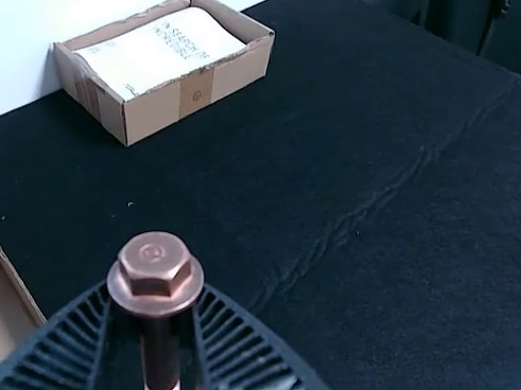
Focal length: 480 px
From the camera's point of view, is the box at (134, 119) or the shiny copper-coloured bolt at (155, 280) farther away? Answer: the box
